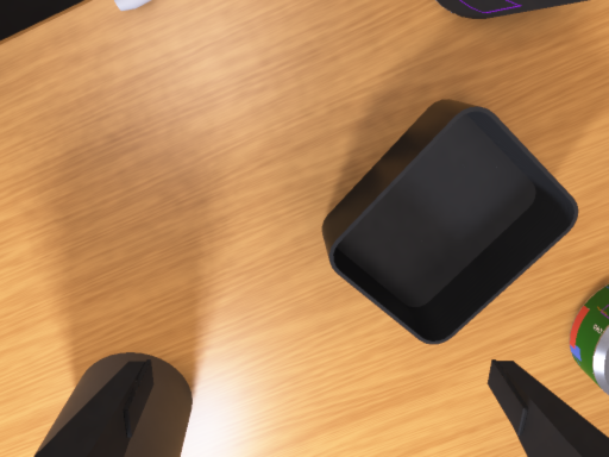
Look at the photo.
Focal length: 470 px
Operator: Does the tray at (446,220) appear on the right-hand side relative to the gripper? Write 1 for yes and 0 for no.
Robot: 1
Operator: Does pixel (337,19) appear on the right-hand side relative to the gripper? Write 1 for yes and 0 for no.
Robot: 1
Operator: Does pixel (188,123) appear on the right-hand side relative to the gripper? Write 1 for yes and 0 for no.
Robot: 0
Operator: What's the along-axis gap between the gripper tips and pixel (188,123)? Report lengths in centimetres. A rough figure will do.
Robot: Close to 16 cm.
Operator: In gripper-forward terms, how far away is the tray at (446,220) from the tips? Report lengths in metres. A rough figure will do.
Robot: Still 0.16 m.
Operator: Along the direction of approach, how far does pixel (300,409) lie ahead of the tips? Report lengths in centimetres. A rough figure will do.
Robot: 16 cm or so.
